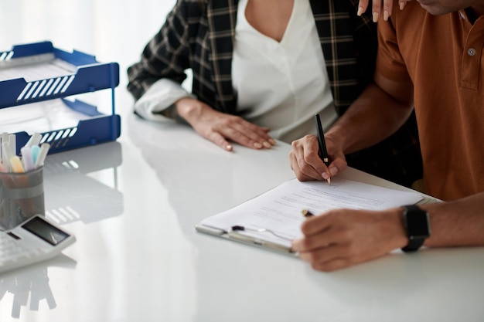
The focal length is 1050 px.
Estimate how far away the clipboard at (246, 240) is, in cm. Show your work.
Endpoints: (195, 226), (294, 251)
Actual size: about 17.0 cm
Apparent size = sqrt((294 - 195)^2 + (251 - 226)^2) = 102 px
Distance from the camera = focal length * actual size / apparent size = 1050 * 17.0 / 102 = 175.0 cm
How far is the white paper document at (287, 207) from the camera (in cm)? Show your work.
Endpoints: (197, 227), (422, 197)
Actual size: about 39.8 cm
Apparent size = sqrt((422 - 197)^2 + (227 - 197)^2) = 227 px
Distance from the camera = focal length * actual size / apparent size = 1050 * 39.8 / 227 = 184.1 cm
